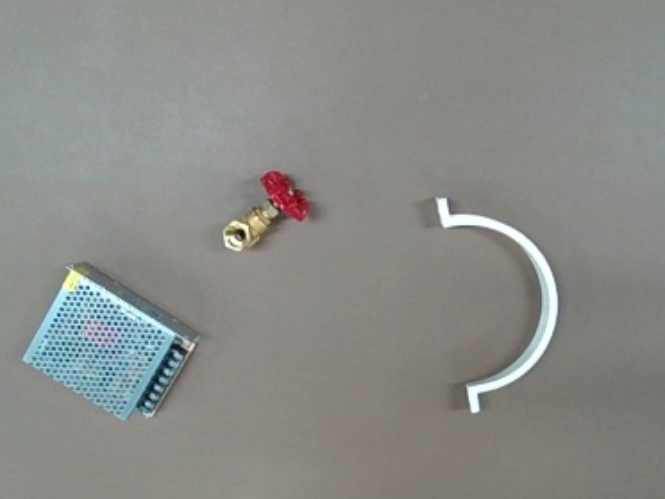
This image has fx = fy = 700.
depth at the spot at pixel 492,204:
631 millimeters.
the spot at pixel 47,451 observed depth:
675 millimeters.
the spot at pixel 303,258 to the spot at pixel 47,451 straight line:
321 millimeters.
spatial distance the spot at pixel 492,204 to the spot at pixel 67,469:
487 millimeters.
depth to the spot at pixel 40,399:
670 millimeters.
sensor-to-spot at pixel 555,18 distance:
615 millimeters.
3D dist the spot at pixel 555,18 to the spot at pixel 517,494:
440 millimeters.
